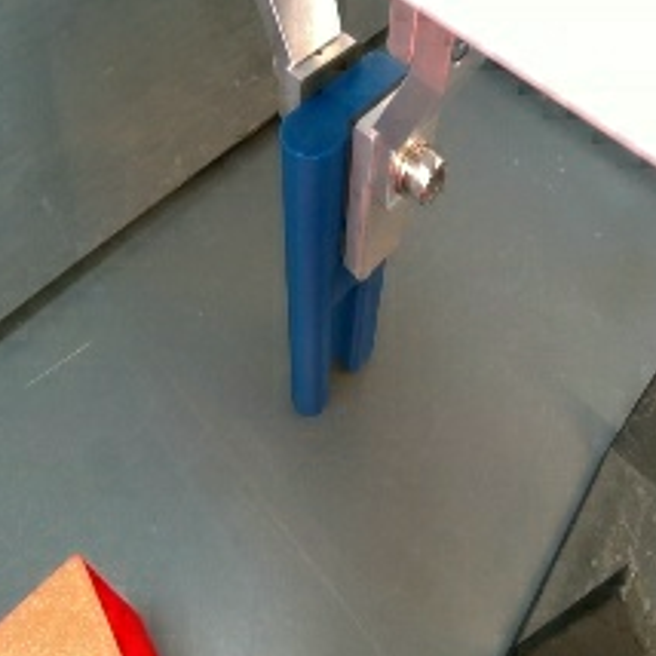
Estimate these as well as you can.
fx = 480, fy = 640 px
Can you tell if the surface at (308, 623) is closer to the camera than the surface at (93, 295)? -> Yes
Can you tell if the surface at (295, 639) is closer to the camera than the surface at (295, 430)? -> Yes
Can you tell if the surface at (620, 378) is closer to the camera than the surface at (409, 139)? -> No
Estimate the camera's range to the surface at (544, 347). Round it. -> 21 cm
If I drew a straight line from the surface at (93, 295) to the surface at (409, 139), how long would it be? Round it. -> 17 cm
